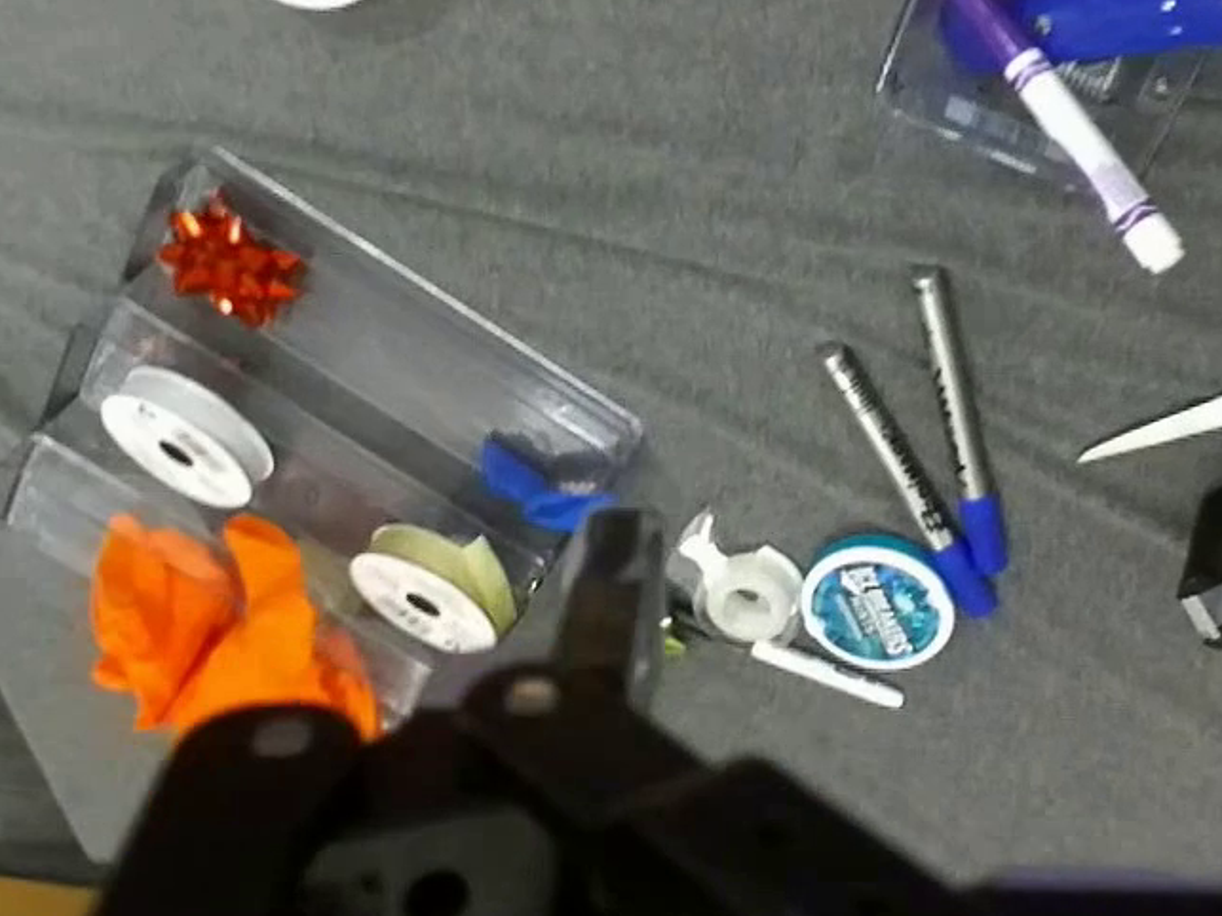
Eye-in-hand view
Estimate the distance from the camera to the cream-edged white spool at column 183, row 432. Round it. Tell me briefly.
About 29 inches from the camera.

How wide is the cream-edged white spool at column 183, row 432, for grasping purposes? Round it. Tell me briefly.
Something like 3 inches.

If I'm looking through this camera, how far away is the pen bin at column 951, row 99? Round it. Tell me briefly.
23 inches, roughly.

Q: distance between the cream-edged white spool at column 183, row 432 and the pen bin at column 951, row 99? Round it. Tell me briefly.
Straight line: 17 inches.

